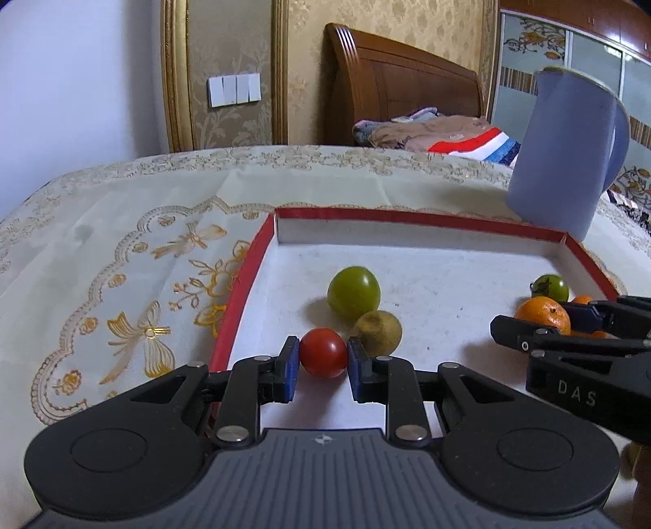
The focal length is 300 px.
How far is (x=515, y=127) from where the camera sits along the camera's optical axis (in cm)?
264.3

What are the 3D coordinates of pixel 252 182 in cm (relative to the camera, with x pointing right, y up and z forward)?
(-8.9, 11.4, 37.5)

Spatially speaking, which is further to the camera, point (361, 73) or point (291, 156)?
point (361, 73)

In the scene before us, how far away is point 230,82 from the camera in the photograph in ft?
2.342

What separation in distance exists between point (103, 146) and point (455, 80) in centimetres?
199.5

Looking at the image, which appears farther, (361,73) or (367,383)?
(361,73)

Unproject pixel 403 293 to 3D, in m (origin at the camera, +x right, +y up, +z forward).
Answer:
(0.060, -0.017, 0.222)

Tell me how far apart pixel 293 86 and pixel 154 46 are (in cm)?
51.1

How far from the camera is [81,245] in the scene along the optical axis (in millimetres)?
259

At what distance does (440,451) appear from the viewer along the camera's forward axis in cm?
5.3

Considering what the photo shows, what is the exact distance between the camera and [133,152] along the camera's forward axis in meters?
0.691

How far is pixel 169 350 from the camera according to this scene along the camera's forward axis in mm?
170

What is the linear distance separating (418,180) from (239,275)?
0.331m

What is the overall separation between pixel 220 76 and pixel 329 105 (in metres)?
0.493

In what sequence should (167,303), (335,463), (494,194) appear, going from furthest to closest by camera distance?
(494,194) > (167,303) > (335,463)

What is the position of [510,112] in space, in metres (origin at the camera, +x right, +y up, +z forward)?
(2.117, 1.776, 2.602)

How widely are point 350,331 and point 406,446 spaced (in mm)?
134

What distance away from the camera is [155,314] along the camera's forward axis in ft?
0.619

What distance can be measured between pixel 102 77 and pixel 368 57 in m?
0.972

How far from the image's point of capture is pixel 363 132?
3.278 ft

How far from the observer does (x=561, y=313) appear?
147mm

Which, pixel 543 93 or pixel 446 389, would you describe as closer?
pixel 446 389

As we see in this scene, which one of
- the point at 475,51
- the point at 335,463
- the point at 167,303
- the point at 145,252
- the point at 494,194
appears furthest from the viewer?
the point at 475,51
